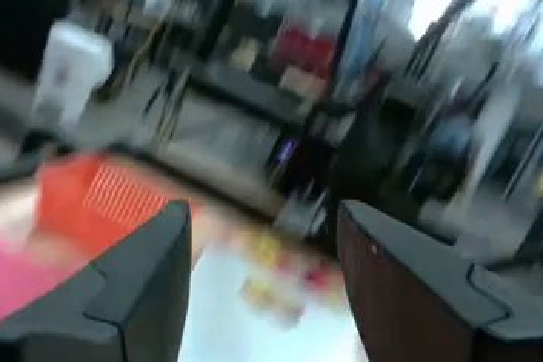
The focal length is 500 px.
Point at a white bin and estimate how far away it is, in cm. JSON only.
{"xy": [79, 57], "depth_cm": 371.8}
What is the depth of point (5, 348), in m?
0.035
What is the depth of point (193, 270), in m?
0.416
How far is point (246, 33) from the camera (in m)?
3.676
